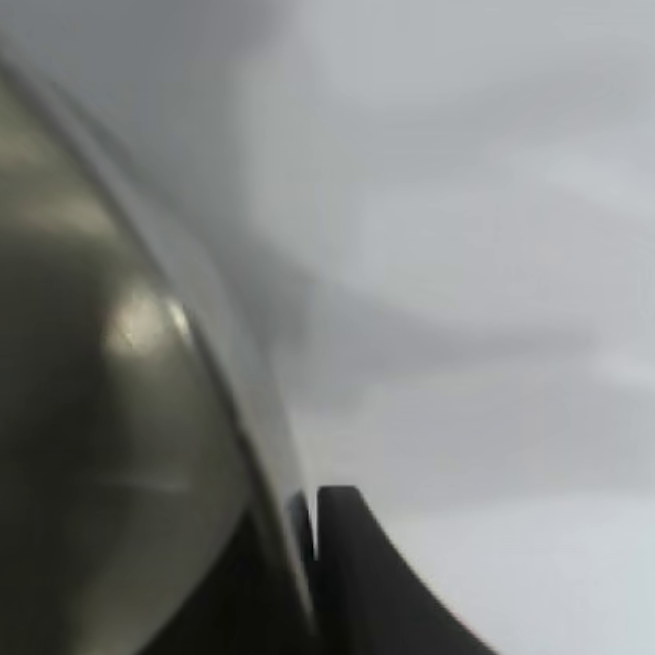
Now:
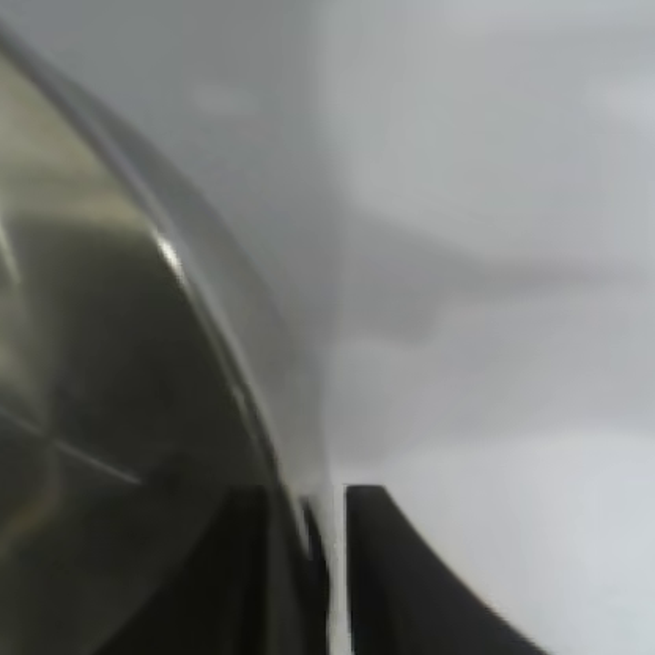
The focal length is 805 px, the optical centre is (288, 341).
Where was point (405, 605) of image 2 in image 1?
on the gripper
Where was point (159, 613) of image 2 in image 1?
on the gripper
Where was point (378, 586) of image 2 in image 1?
on the gripper
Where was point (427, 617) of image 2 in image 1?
on the gripper
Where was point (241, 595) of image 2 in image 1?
on the gripper
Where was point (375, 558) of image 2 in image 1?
on the gripper
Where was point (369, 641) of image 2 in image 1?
on the gripper
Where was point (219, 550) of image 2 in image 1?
on the gripper
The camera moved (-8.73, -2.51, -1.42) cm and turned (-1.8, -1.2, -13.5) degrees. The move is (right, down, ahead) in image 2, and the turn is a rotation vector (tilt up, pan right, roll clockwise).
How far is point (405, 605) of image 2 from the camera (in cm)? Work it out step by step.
Same point in image 1: it moves with the camera, so can't triangulate
Depth by eye ≈ 8.5 cm
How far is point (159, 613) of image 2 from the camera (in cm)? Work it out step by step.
Same point in image 1: it moves with the camera, so can't triangulate
Depth by eye ≈ 8.4 cm
